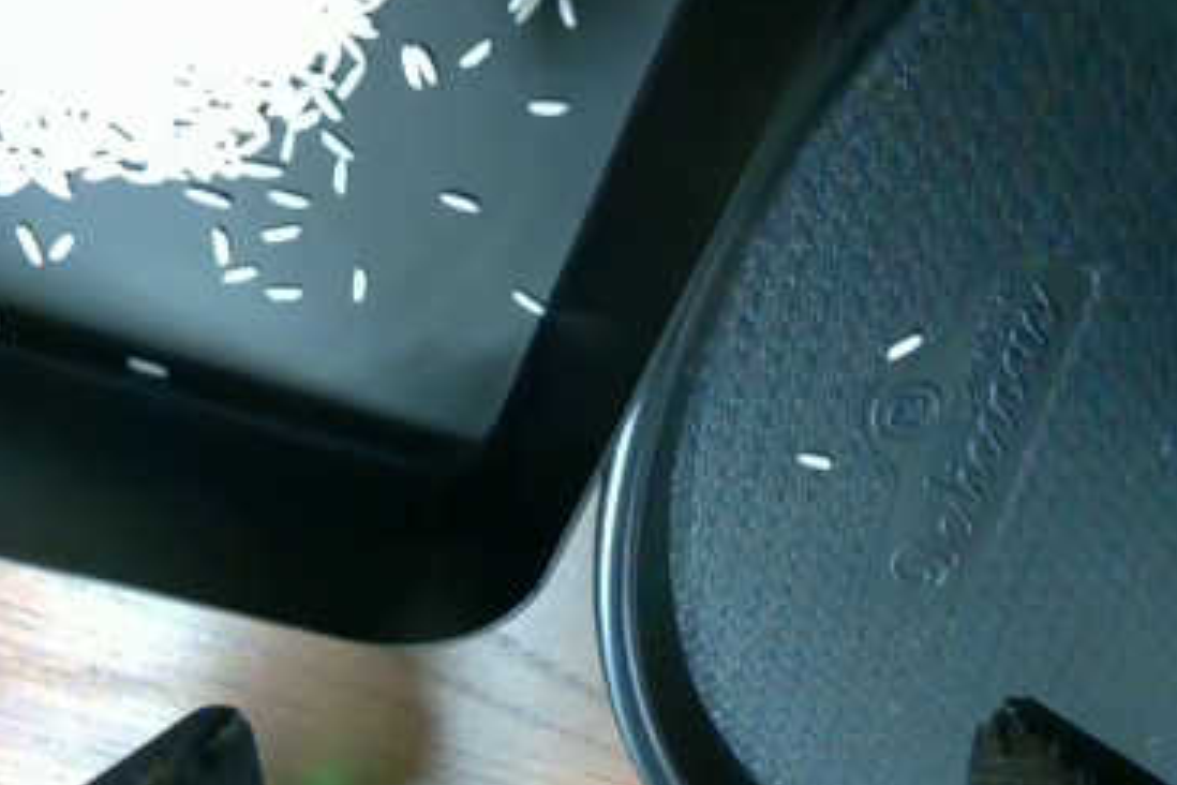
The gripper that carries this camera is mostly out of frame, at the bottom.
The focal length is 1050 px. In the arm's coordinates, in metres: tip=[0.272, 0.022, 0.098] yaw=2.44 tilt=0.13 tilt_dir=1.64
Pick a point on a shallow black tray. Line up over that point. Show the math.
Shallow black tray: pixel (329, 484)
Where the gripper would land: (561, 266)
Gap right in the image ~ -0.045 m
Gap up in the image ~ -0.042 m
Image right, in the arm's axes = (cos(yaw), sin(yaw)) = (cos(2.44), sin(2.44)) = (-0.764, 0.645)
Image up, in the arm's axes = (-sin(yaw), cos(yaw)) = (-0.645, -0.764)
Move = gap right * image right + gap up * image up = -0.045 * (-0.764, 0.645) + (-0.042) * (-0.645, -0.764) = (0.061, 0.003) m
Target = tip + move = (0.272, 0.022) + (0.061, 0.003) = (0.333, 0.025) m
Distance to move = sqrt(0.061**2 + 0.003**2) = 0.061 m
Lined up before the move (within 0.02 m)? 0.061 >= 0.02, so no
